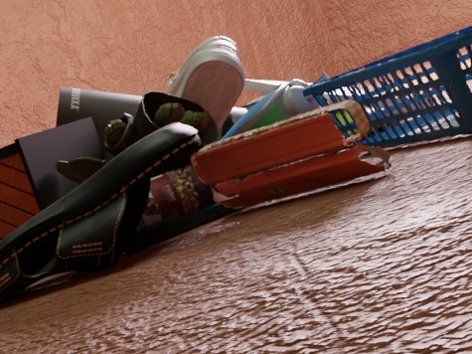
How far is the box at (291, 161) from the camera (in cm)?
80.1
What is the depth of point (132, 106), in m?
1.10
